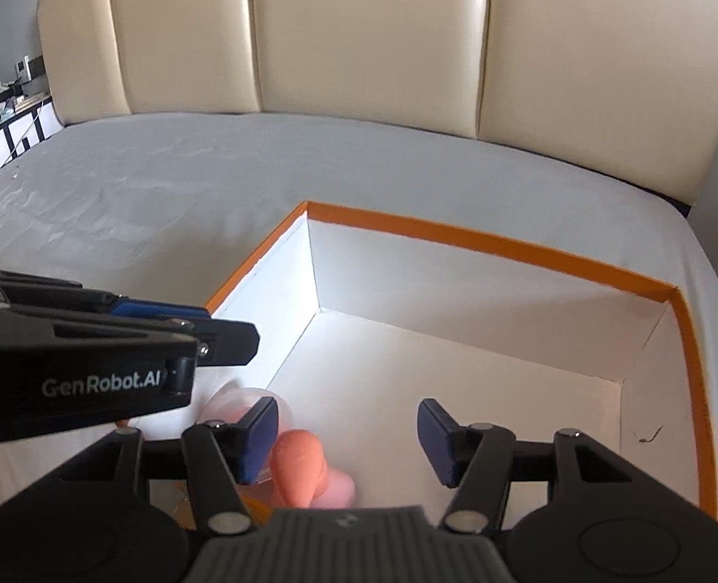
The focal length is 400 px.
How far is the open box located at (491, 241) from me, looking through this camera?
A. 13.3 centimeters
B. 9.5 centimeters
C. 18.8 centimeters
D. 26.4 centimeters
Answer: D.
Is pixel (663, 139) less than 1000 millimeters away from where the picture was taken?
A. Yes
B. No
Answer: A.
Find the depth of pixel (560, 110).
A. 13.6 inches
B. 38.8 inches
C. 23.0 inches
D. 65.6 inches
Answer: C.
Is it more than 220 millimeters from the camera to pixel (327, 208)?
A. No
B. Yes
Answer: B.
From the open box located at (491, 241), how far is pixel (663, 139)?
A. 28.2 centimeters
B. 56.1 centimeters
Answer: B.
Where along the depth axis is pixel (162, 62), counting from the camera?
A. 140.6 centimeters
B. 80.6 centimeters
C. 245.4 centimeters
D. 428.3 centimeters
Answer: B.
